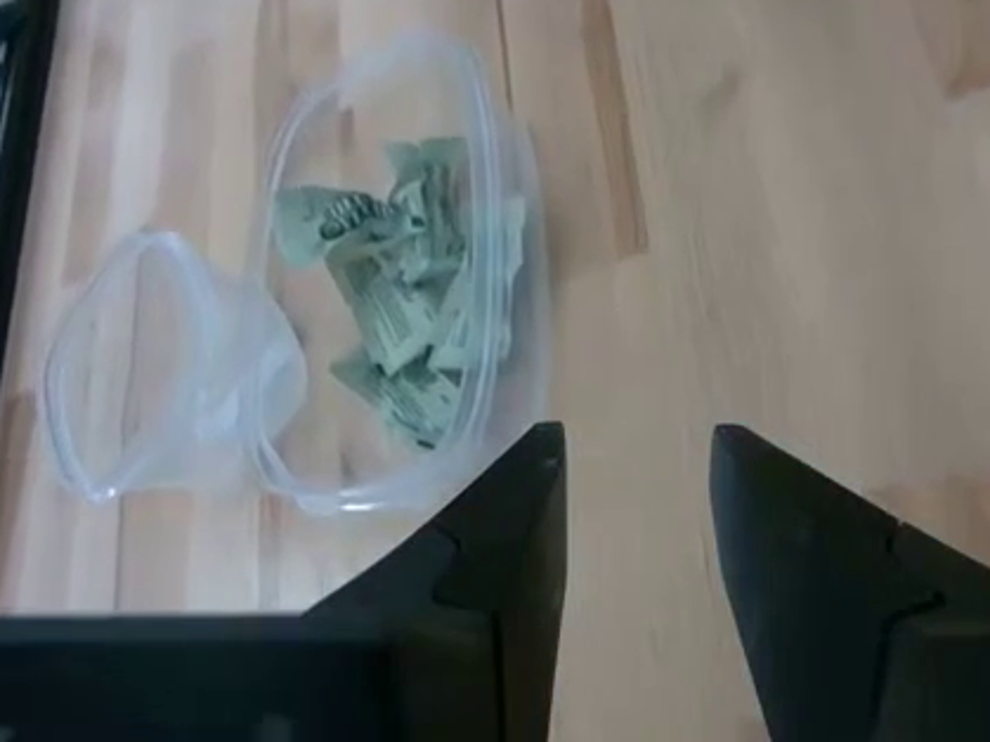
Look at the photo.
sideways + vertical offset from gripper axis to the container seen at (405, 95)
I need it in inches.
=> Left: 3.1 in; up: 1.4 in
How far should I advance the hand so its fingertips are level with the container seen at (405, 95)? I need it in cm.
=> 22.4 cm
